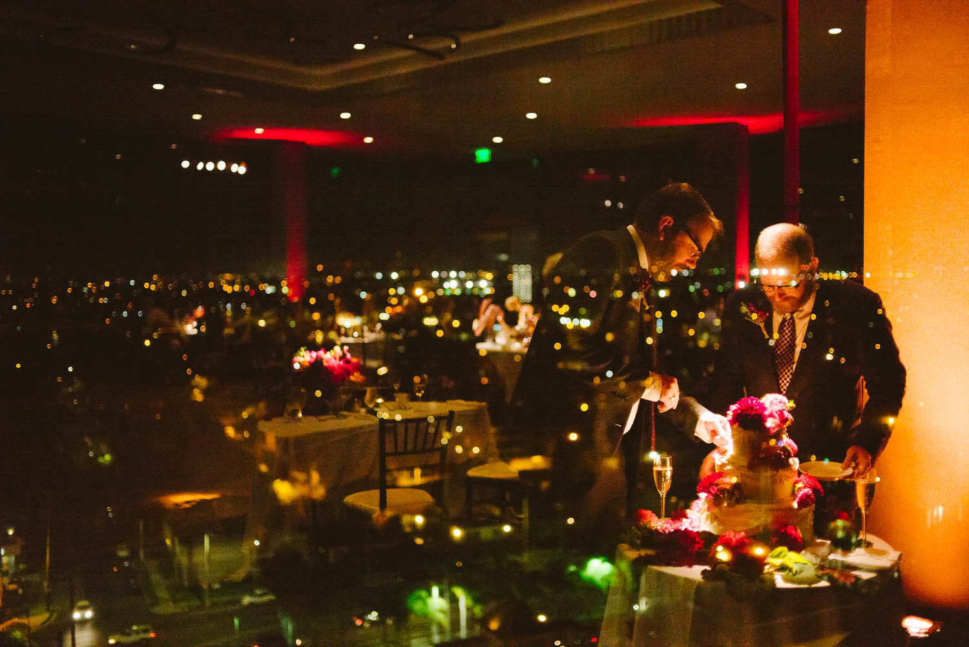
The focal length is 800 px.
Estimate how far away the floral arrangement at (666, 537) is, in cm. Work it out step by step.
Opposite edges: (627, 532), (711, 549)
True span ≈ 21.5 cm
Apparent span = sqrt((711 - 627)^2 + (549 - 532)^2) = 86 px
Distance from the camera = focal length * true span / apparent span = 800 * 21.5 / 86 = 200.0 cm
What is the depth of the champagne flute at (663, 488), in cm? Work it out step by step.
Opposite edges: (662, 453), (662, 517)
True span ≈ 17.9 cm
Apparent span = 517 - 453 = 64 px
Distance from the camera = focal length * true span / apparent span = 800 * 17.9 / 64 = 223.7 cm
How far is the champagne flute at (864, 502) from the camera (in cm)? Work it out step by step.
Opposite edges: (873, 469), (858, 537)
True span ≈ 18.0 cm
Apparent span = sqrt((873 - 858)^2 + (537 - 469)^2) = 70 px
Distance from the camera = focal length * true span / apparent span = 800 * 18.0 / 70 = 205.7 cm
